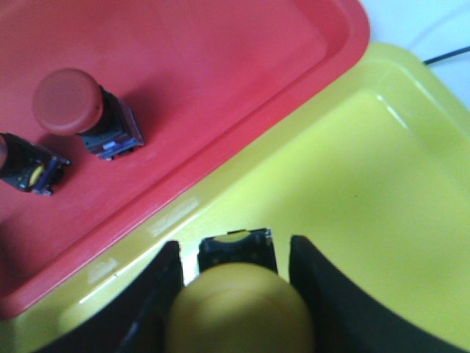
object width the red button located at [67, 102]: 0.038 meters
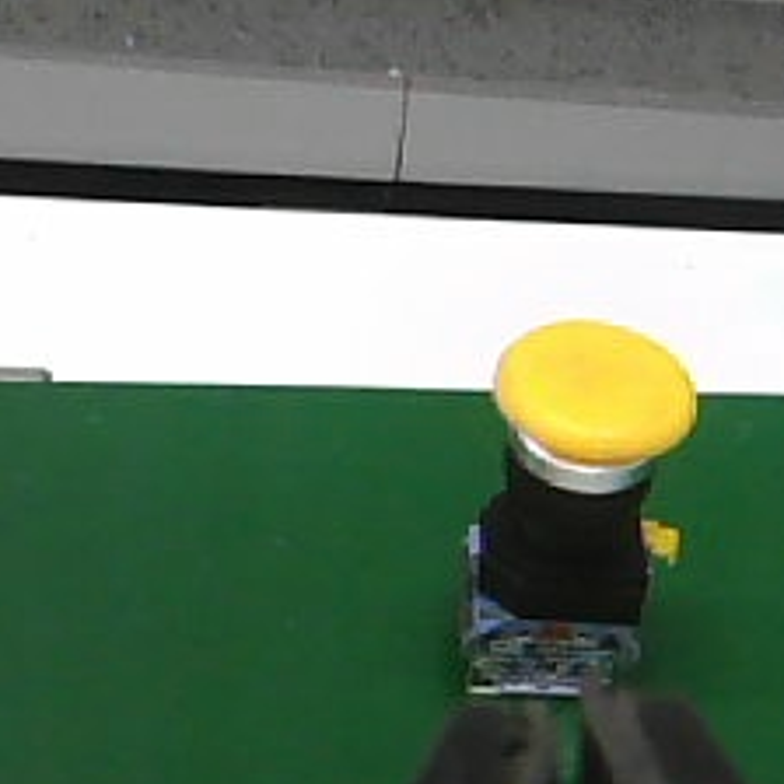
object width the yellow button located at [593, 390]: 0.037 meters
